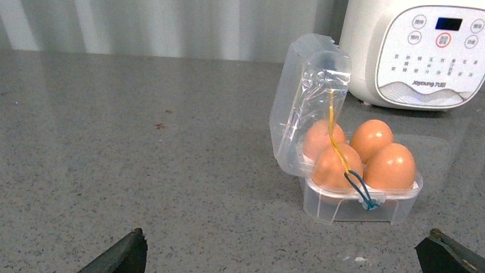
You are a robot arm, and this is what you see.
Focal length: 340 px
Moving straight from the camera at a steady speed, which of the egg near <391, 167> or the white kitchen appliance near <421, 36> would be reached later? The white kitchen appliance
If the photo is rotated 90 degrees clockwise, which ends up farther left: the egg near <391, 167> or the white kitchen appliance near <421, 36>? The egg
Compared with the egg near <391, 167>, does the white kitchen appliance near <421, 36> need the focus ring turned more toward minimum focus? No
